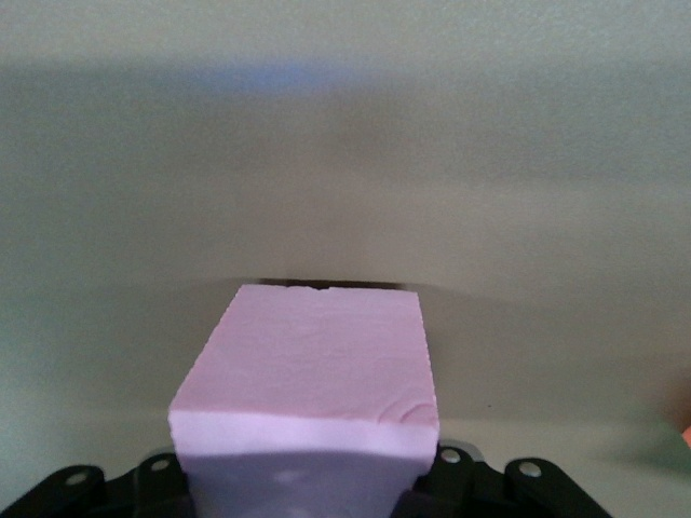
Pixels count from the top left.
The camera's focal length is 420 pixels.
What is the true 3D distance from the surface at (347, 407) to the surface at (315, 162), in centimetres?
7.5cm
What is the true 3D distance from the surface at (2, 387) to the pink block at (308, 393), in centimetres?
17.7cm
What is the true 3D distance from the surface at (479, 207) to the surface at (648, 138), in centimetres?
5.3cm
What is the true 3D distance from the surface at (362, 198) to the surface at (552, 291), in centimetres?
8.0cm
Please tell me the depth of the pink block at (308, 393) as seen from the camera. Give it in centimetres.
10.4cm
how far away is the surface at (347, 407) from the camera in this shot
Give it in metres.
0.100m
